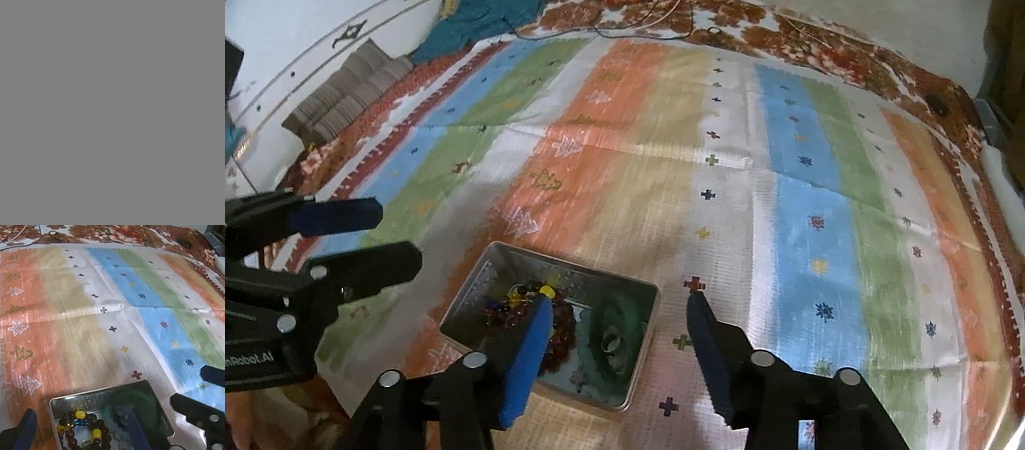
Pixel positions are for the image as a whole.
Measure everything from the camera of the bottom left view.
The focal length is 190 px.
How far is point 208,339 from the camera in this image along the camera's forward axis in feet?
1.607

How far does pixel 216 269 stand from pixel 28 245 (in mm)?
996

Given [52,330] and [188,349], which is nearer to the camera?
[52,330]

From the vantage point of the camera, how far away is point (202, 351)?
1.466 ft

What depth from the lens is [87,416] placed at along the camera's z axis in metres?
0.262

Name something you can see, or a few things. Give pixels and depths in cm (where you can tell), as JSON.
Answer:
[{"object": "striped cloth", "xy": [46, 321], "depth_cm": 38.1}, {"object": "metal tin", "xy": [103, 394], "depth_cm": 24.5}, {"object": "green bangle", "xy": [144, 403]}]

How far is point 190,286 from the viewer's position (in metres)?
0.687

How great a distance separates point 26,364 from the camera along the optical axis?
0.986 ft

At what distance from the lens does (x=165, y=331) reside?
452 mm

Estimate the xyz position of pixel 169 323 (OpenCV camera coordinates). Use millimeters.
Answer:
(145, -38, 477)

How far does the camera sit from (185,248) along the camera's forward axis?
0.995 m

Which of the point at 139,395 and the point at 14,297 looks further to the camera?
the point at 14,297

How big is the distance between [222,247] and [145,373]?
1.236m

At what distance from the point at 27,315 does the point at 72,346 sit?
124 mm

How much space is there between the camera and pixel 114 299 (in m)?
0.484

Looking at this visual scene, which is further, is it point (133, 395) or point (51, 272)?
point (51, 272)

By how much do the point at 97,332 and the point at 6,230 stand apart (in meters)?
0.685

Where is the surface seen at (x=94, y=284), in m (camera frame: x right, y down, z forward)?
(-0.045, -0.145, 0.511)
